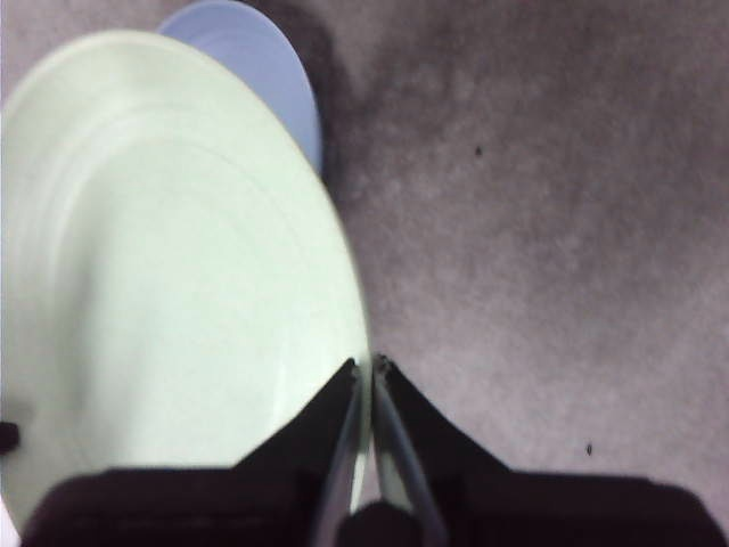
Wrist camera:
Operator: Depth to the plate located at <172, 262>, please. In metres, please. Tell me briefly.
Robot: The plate located at <172, 262> sits 0.172 metres from the camera.
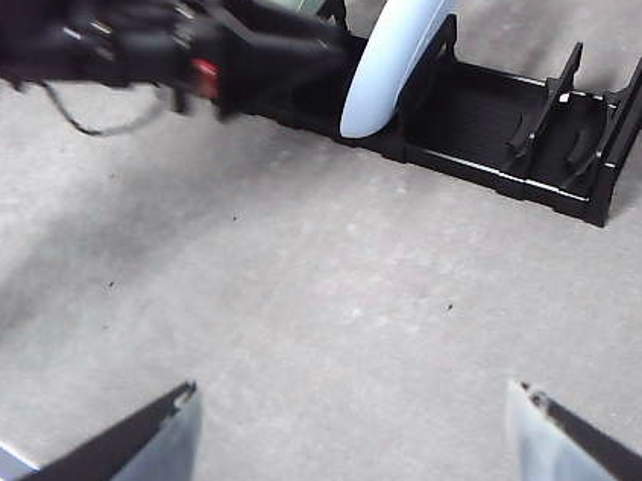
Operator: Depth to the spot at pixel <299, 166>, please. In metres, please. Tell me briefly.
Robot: The spot at pixel <299, 166> sits 0.641 metres from the camera.
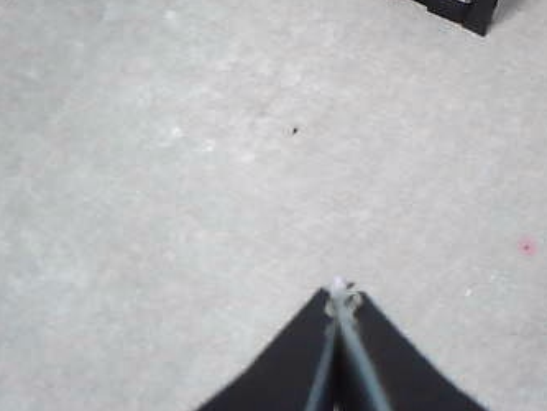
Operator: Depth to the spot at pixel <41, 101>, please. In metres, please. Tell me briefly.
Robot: The spot at pixel <41, 101> sits 0.488 metres from the camera.
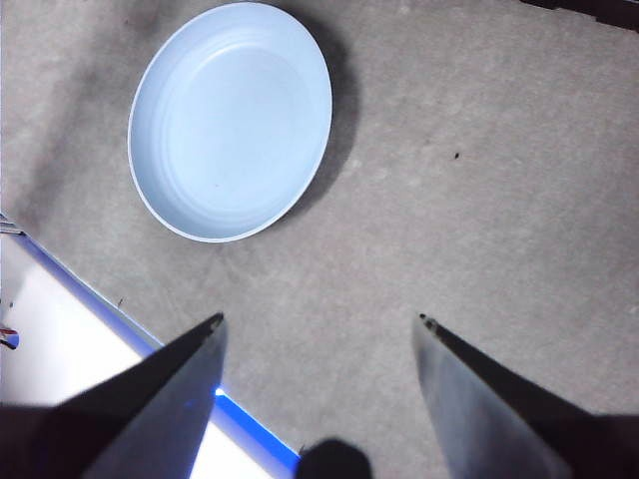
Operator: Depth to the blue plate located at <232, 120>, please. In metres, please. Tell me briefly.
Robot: The blue plate located at <232, 120> sits 0.395 metres from the camera.
